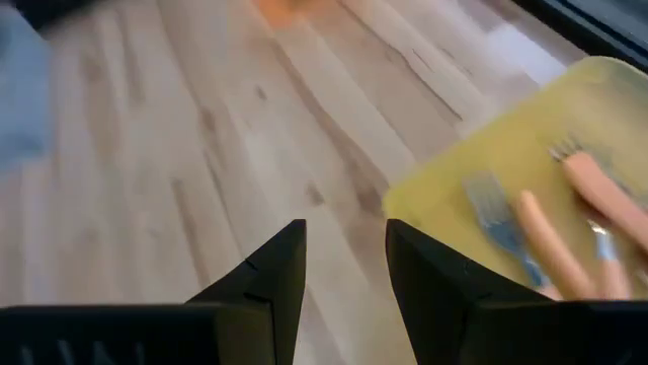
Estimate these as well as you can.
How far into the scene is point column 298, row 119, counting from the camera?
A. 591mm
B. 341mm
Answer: B.
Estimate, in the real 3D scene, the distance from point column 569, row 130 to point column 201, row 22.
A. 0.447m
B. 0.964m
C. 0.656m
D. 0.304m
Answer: A.
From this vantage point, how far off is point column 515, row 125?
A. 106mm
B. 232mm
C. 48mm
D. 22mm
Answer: B.
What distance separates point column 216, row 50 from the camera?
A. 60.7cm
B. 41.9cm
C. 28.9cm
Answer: B.
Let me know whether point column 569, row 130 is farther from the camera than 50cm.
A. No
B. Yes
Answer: A.
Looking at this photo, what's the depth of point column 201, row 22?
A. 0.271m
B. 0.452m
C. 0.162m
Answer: B.
